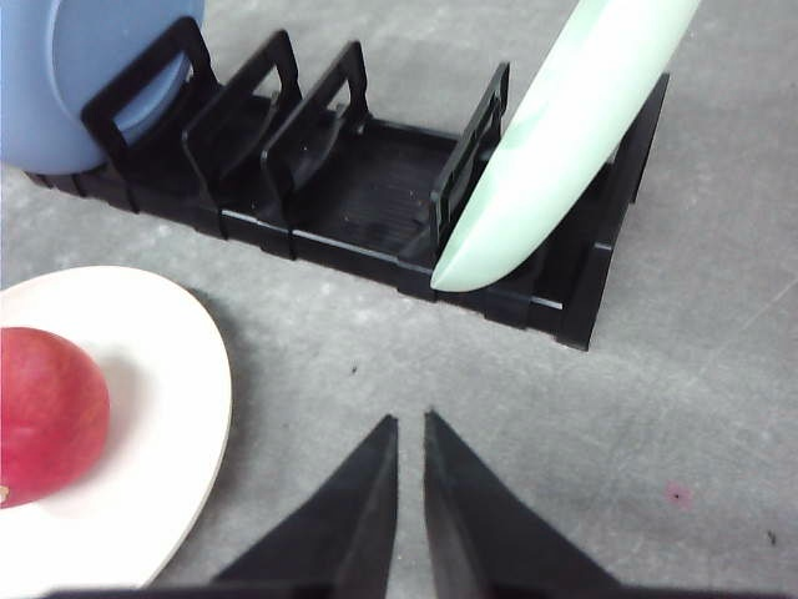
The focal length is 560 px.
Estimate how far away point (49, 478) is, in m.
0.236
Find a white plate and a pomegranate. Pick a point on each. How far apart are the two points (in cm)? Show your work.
White plate: at (170, 411), depth ≈ 29.1 cm
Pomegranate: at (45, 416), depth ≈ 23.2 cm
Difference in the image plane ≈ 2.8 cm
Depth difference = 29.1 - 23.2 = 5.9 cm
Total distance = √(difference in the image plane² + depth difference²) = √(2.8² + 5.9²) = 6.5 cm
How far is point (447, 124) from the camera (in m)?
0.391
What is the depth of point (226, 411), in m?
0.265
